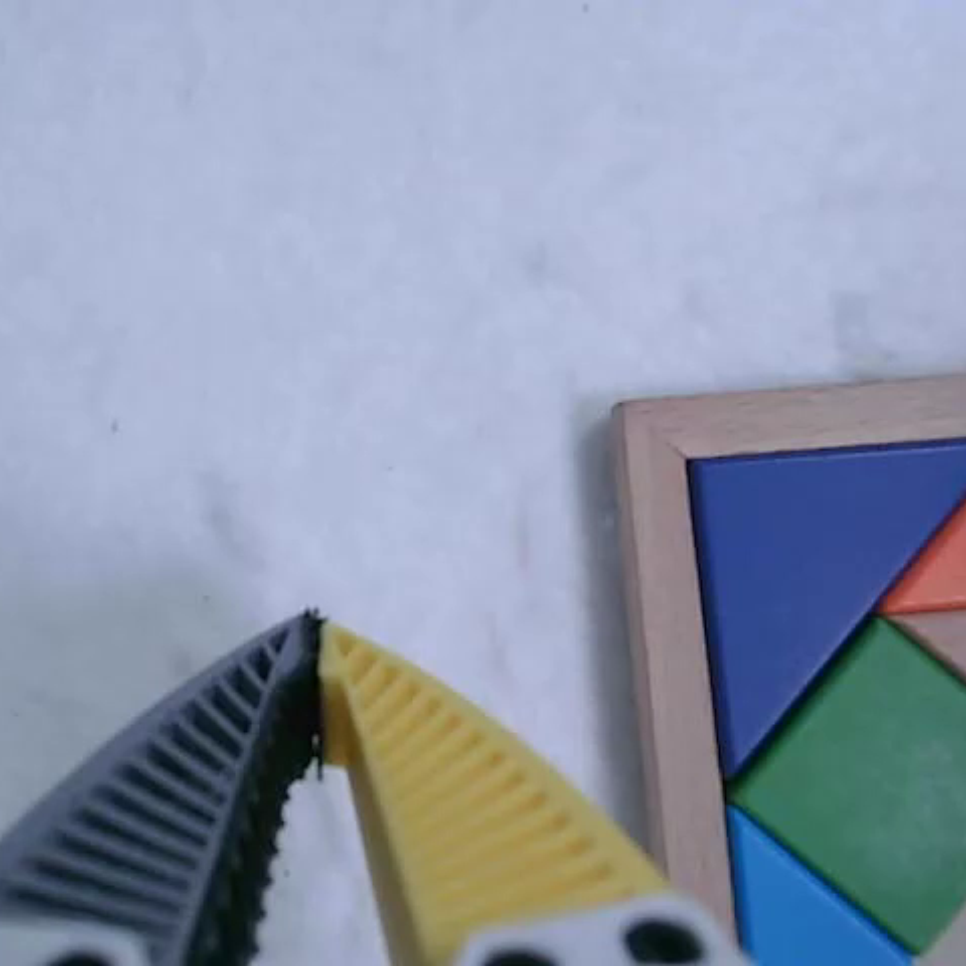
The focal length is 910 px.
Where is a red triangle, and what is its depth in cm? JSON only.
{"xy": [964, 568], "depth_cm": 13.7}
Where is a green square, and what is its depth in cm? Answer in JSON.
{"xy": [884, 783], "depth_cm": 13.5}
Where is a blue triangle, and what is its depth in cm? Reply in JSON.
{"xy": [803, 534], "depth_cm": 13.9}
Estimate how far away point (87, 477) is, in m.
0.153
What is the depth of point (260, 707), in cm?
10.9
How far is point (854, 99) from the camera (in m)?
0.152
